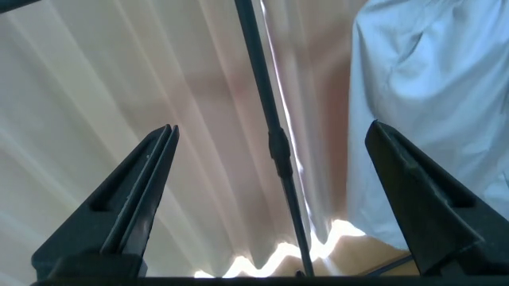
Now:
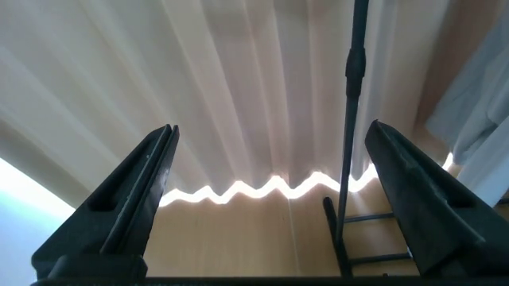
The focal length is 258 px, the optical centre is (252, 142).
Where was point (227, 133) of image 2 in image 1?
[172, 223]
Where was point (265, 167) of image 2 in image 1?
[225, 249]
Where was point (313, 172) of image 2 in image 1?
[278, 245]
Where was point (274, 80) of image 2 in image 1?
[212, 160]
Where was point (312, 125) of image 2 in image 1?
[263, 198]
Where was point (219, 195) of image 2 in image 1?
out of view
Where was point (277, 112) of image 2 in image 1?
[223, 191]
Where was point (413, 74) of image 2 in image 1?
[348, 132]
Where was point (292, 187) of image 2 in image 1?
[258, 267]
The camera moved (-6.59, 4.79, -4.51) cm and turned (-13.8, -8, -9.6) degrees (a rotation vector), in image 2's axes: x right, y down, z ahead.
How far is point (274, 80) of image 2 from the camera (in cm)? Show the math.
Same point in image 1: (212, 160)
Lens distortion: small
Without the rotation = (212, 160) rotated by (13.8, 8, 9.6) degrees = (251, 94)
Shift in x = 251 - 274 = -23 px
Pixels from centre = 251 - 252 = -1 px
Depth = (focal length × move right - pixels from centre × move ahead) / shift = (258 × (-6.59) - (-1) × (-4.51)) / (-23) = (-1700.22 - 4.51) / (-23) = -1704.73 / (-23) = 74.1 cm
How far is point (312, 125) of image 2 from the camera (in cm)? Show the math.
Same point in image 1: (263, 198)
Lens distortion: small
Without the rotation = (263, 198) rotated by (13.8, 8, 9.6) degrees = (295, 140)
Shift in x = 295 - 312 = -17 px
Pixels from centre = 295 - 252 = 43 px
Depth = (focal length × move right - pixels from centre × move ahead) / shift = (258 × (-6.59) - 43 × (-4.51)) / (-17) = (-1700.22 - (-193.93)) / (-17) = -1506.29 / (-17) = 88.6 cm
